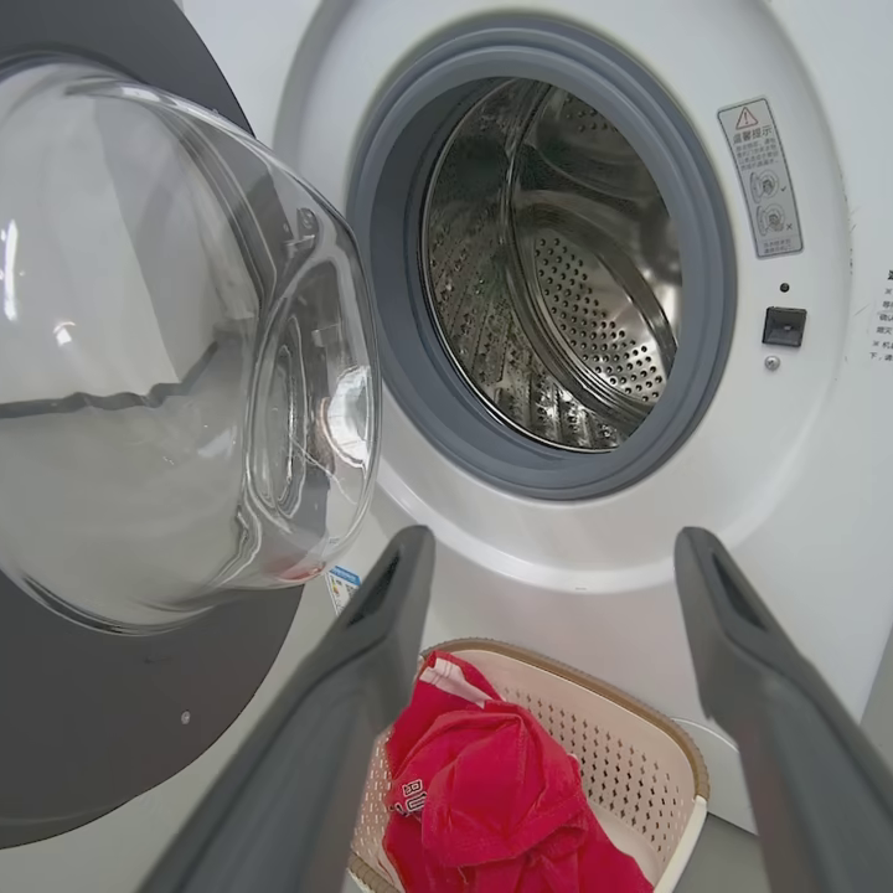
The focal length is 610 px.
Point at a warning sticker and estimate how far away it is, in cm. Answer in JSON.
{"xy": [748, 119], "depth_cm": 31.9}
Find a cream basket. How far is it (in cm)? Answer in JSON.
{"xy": [643, 770], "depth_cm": 50.5}
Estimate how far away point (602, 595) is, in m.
0.49
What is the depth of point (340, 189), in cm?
49.2
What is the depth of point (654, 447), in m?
0.43
